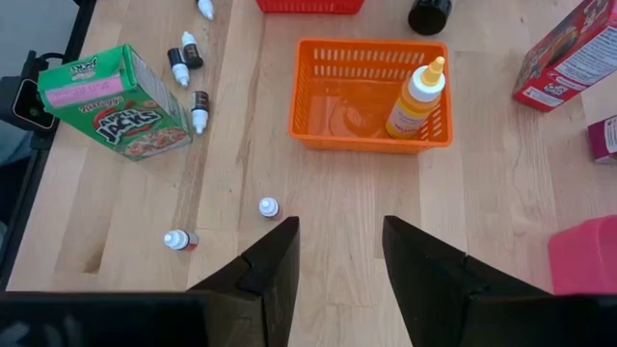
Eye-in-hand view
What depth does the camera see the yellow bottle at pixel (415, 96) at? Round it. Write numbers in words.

Twenty-six centimetres.

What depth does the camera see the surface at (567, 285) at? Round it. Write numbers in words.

Twenty-eight centimetres.

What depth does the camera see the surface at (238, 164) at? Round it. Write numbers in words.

Thirty-five centimetres.

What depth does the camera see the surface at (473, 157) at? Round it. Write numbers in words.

Thirty-four centimetres.

